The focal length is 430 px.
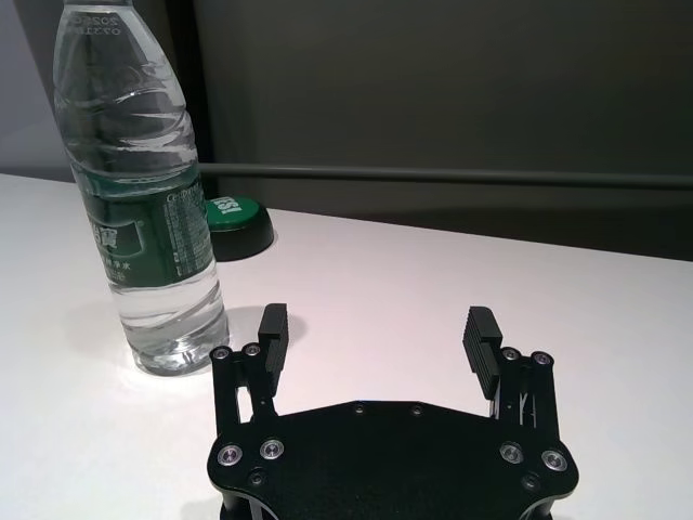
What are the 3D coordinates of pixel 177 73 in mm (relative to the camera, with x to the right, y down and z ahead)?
(-351, -390, 863)

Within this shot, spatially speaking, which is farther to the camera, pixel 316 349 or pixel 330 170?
pixel 330 170

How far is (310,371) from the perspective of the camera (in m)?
0.269

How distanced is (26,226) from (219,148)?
0.529m

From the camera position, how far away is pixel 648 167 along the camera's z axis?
2.656ft

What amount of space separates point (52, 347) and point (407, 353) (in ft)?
0.796

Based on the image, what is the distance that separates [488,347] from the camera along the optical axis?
0.150 meters

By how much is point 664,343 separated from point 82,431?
36.4 centimetres

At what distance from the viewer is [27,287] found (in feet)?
1.160

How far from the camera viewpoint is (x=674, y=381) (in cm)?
25.6

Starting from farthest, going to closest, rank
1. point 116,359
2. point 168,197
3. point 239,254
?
point 239,254 → point 116,359 → point 168,197

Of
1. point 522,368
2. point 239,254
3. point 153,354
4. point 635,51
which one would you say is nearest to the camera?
point 522,368

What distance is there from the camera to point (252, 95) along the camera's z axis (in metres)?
0.854

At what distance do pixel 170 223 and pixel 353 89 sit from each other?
680 mm

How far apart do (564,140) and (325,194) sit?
1.618ft

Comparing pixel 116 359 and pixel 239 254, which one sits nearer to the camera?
pixel 116 359

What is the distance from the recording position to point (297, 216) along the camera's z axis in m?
0.468

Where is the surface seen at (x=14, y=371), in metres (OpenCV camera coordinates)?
(-0.215, 0.068, 0.272)

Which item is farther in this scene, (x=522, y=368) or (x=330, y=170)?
(x=330, y=170)

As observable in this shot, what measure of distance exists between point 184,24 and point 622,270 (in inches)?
33.72

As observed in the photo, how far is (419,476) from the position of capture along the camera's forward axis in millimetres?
95

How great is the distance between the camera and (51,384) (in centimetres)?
26.2

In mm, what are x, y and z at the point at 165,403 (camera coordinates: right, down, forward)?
(-108, 81, 248)
